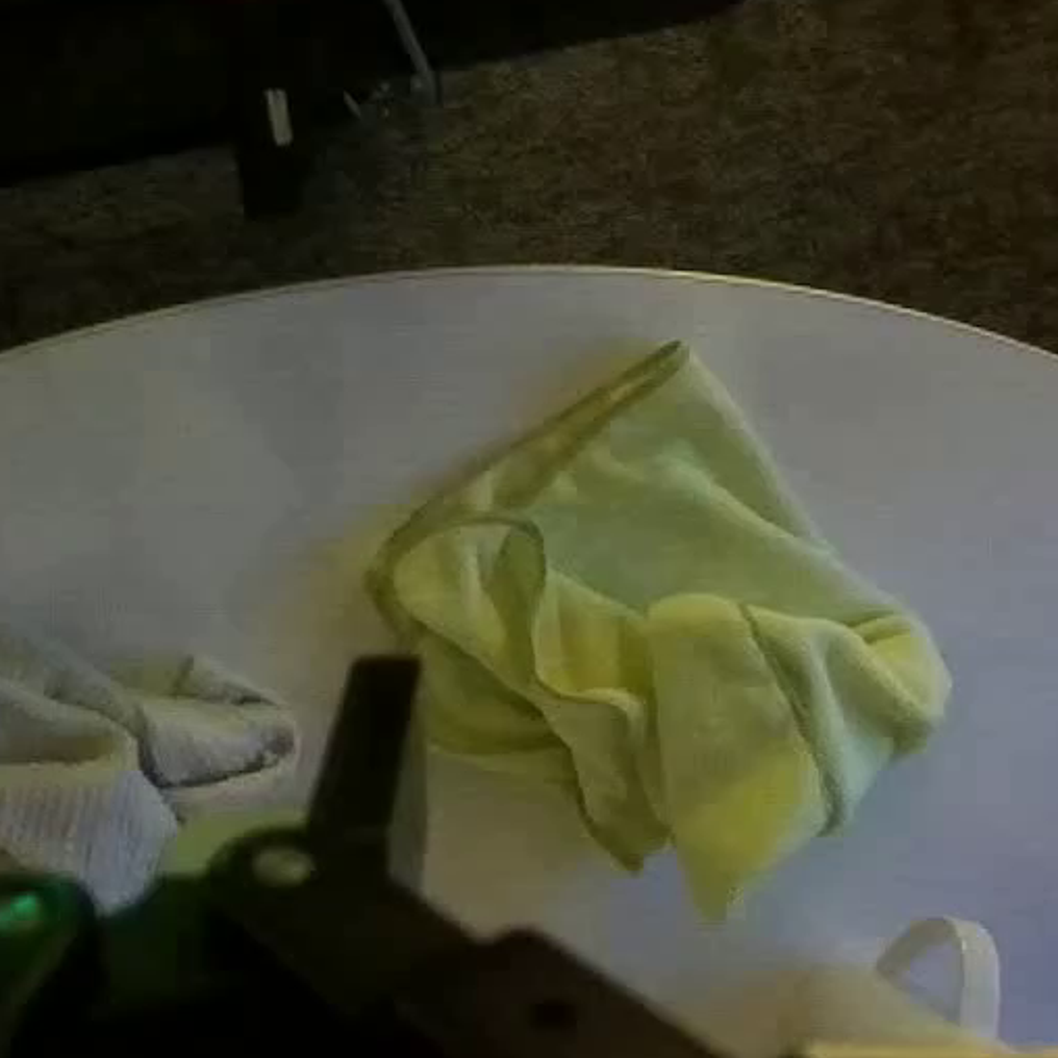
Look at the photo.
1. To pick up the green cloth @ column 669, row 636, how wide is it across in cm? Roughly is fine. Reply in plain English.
roughly 19 cm
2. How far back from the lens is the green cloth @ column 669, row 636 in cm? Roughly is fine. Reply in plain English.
Approximately 58 cm.
